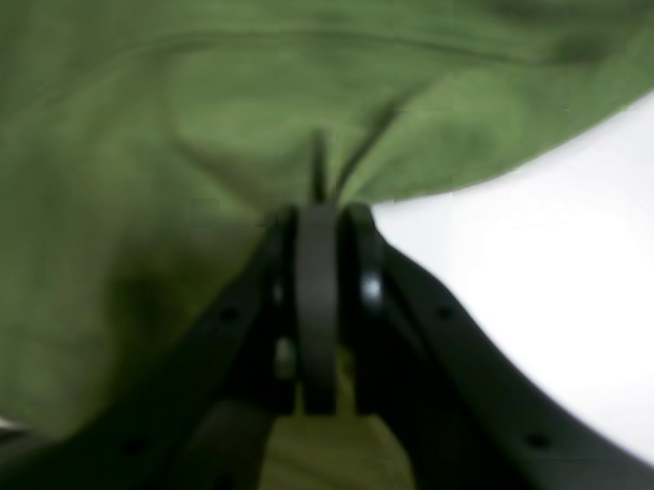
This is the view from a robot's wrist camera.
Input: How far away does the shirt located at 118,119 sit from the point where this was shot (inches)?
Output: The shirt located at 118,119 sits about 6.2 inches away.
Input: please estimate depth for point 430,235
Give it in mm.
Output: Maybe 162 millimeters.
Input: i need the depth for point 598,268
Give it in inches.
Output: Approximately 6.7 inches.
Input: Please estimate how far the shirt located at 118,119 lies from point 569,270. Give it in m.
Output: The distance is about 0.157 meters.
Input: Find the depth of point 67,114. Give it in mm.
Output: Estimated at 158 millimeters.
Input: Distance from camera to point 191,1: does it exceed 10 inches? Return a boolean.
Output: false
